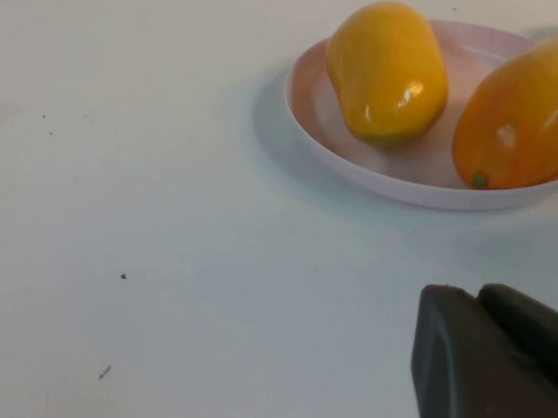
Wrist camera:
What's the actual width across the fruit at (385, 62)? Measure in cm. Reply in plain English. It measures about 5.6 cm.
How far away does the pink plate sit from the point where this was shot? Measure in cm. Reply in plain English. Its depth is about 32.2 cm.
Give the depth of the fruit at (385, 62) relative to the camera. Measure in cm. Reply in plain English. Somewhere near 30.3 cm.
